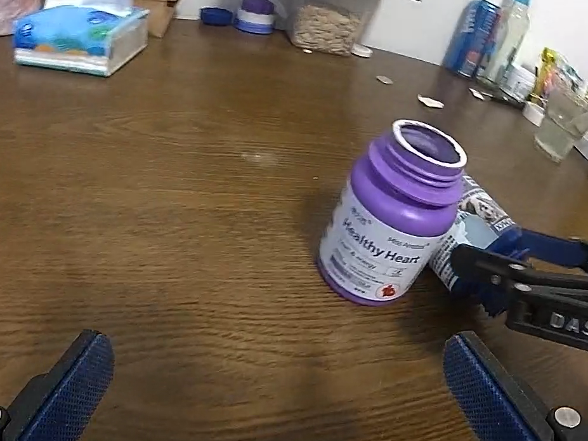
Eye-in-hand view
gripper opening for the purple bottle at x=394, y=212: 6 centimetres
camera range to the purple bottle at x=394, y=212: 18 centimetres
